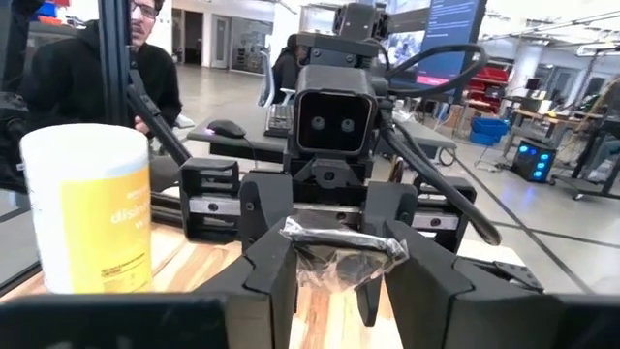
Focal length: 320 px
Ignoring left-right and up-down, how far ahead of the fingers along the tool axis is the yellow-labelled container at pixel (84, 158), in cm? Tell me briefly.
Answer: Something like 17.8 cm.
Work out how far left or right the yellow-labelled container is from the claw. I need it in cm. Tell me briefly.
Answer: Estimate: 21.8 cm left.
